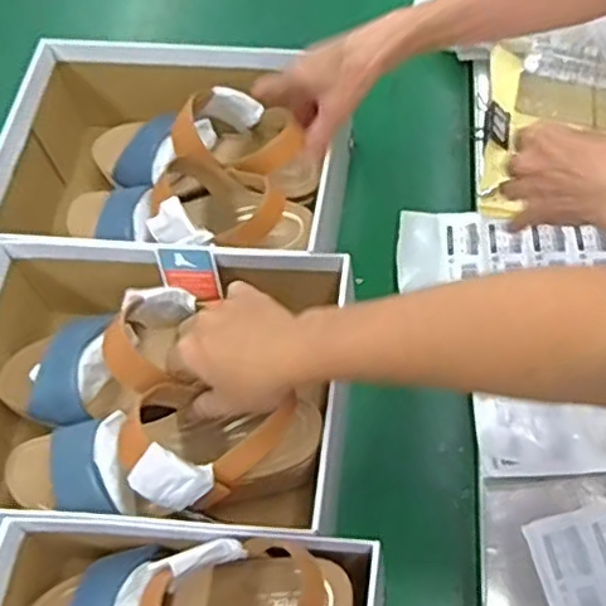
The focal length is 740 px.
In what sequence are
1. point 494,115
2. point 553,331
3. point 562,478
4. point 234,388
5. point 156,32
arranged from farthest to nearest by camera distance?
point 156,32
point 494,115
point 562,478
point 234,388
point 553,331

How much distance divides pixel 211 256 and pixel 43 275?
0.536 feet

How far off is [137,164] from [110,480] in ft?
1.150

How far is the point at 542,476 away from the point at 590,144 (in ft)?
0.836

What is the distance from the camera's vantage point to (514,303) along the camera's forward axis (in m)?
0.355

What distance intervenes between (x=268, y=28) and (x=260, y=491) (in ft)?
1.973

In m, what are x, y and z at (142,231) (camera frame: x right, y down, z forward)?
(-0.137, -0.059, 0.683)

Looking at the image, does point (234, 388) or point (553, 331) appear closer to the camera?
point (553, 331)

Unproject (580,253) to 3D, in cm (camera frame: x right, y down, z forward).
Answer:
(25.8, -4.5, 67.5)

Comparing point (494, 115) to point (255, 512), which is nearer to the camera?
point (255, 512)

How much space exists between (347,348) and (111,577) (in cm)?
25.5

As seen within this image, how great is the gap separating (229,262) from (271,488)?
0.190 meters

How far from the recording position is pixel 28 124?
738mm

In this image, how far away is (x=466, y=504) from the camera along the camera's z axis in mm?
586

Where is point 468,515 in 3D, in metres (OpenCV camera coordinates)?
(0.135, 0.175, 0.580)

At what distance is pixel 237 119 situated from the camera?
28.21 inches

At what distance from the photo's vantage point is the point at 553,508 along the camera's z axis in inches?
21.99

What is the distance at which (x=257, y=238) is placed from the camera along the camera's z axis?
2.064ft

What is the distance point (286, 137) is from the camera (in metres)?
0.664

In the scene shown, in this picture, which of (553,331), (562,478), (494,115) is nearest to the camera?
(553,331)

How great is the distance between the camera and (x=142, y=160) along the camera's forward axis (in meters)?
0.790

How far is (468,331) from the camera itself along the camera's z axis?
0.372 metres

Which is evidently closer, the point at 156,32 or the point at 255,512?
the point at 255,512
